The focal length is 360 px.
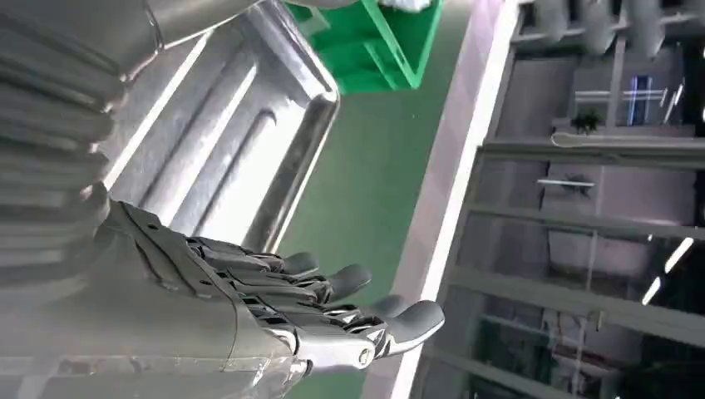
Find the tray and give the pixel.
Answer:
(224, 141)

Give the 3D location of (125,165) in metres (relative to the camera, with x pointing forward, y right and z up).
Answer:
(0.217, -0.139, 0.022)

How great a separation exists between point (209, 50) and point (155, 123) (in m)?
0.067

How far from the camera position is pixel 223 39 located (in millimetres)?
261

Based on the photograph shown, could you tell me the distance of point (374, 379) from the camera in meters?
2.254

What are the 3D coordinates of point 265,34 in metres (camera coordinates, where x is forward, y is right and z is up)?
(0.290, -0.071, 0.135)

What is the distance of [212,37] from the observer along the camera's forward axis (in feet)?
0.833

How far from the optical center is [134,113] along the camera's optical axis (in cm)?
21.8

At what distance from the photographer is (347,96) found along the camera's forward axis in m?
0.514

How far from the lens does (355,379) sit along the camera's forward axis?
2.004 ft

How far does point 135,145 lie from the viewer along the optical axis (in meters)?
0.221

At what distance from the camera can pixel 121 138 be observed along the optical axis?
0.214 meters
